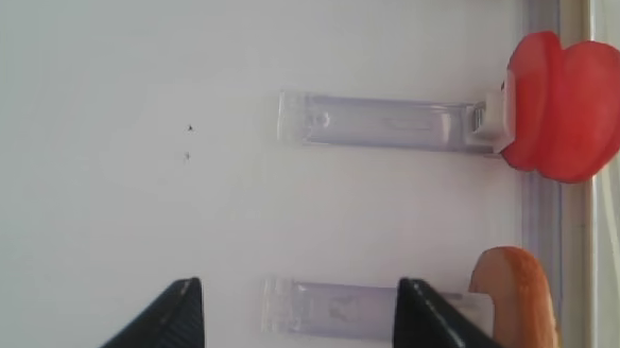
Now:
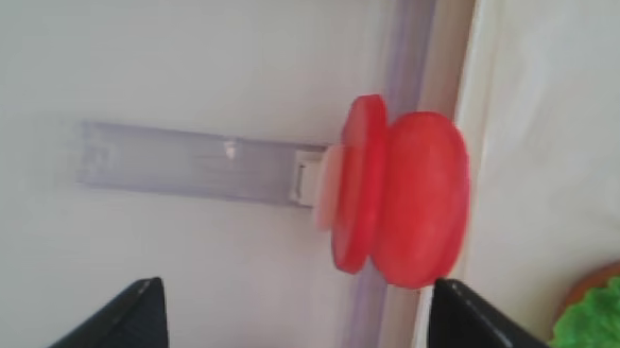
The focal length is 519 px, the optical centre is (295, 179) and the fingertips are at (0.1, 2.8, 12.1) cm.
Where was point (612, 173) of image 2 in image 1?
out of view
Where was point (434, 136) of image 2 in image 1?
[600, 56]
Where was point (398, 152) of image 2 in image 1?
[572, 70]
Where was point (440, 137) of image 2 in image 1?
[605, 57]
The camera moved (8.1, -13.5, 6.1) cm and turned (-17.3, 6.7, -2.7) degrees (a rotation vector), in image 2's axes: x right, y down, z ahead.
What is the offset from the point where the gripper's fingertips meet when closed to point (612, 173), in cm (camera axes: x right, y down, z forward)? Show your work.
Match in image 1: out of view, so can't triangulate
Depth ≈ 28.9 cm
Right of the camera ≈ 17.4 cm
Down from the camera ≈ -0.3 cm
From the fingertips = (right, down, depth) − fingertips = (17.4, -0.3, 28.9) − (0.1, 2.8, 12.1) = (17.3, -3.1, 16.8) cm
Between the fingers? no
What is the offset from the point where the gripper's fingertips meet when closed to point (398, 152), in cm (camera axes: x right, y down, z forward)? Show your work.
Match in image 1: (572, 70)
Lens distortion: small
Corrected for the turn = (572, 70) rotated by (17.3, -6.7, 2.7) degrees = (532, -85)
Disparity in y = -85 − 152 = -237 px
Pixels from centre = -85 − 179 = -264 px
Depth = (focal length × move down − pixels from centre × move ahead) ÷ disparity = (519 × (-13.5) − (-264) × 6.1) ÷ (-237) = (-7006.5 − (-1610.4)) ÷ (-237) = -5396.1 ÷ (-237) = 22.8 cm
Right of the camera = (x − centre x) × depth ÷ focal length = (398 − 295) × 22.8 ÷ 519 = 4.5 cm
Down from the camera = (y − centre y) × depth ÷ focal length = (152 − 179) × 22.8 ÷ 519 = -1.2 cm
From the fingertips = (right, down, depth) − fingertips = (4.5, -1.2, 22.8) − (0.1, 2.8, 12.1) = (4.4, -4.0, 10.7) cm
Between the fingers? no
